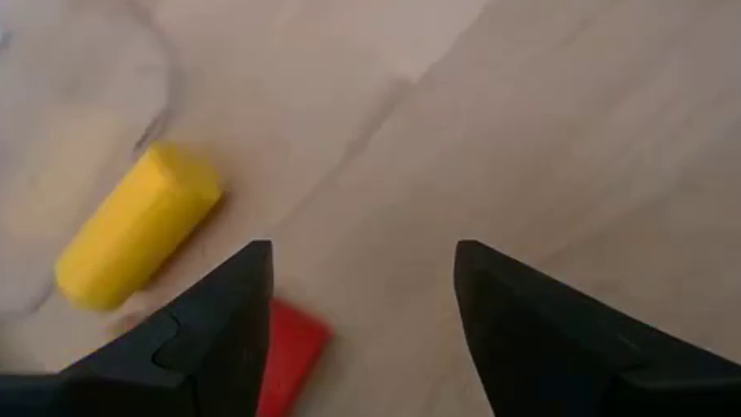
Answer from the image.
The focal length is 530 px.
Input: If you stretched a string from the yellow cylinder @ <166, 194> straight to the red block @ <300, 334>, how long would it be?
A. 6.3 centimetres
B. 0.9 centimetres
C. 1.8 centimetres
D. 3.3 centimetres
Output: A
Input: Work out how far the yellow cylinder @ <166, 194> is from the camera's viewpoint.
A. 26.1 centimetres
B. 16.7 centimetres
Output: B
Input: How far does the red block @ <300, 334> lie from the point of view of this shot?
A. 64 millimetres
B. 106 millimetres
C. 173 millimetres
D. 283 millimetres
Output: C
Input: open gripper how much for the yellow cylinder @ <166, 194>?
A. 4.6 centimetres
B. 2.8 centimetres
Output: B
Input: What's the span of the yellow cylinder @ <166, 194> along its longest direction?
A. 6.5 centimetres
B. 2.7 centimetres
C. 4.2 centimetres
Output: A
